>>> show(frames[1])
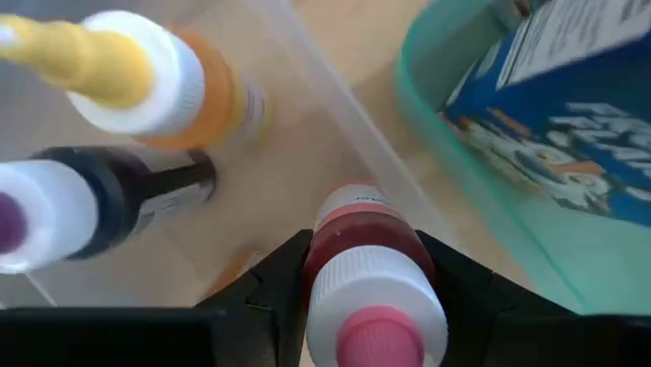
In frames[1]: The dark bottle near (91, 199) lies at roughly 3 inches from the camera.
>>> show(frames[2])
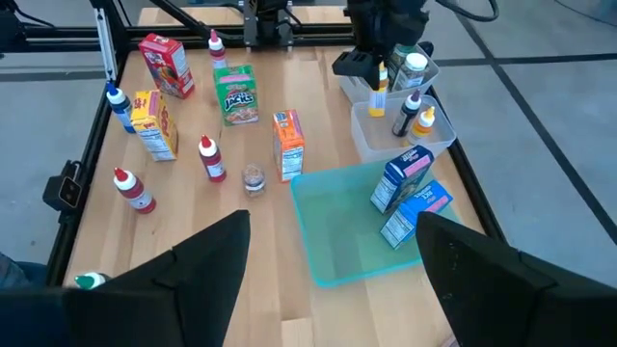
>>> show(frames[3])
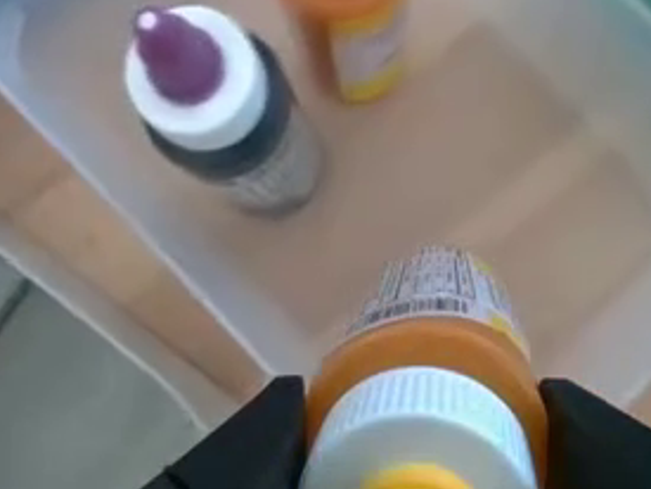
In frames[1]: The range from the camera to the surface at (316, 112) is 7 inches.
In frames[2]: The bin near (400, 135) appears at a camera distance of 27 inches.
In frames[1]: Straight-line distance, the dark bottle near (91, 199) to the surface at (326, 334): 3 inches.
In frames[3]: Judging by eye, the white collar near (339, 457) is 3 inches from the camera.
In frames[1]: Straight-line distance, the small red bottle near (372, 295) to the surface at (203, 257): 6 inches.
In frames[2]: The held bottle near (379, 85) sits 21 inches from the camera.
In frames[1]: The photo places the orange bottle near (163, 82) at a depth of 3 inches.
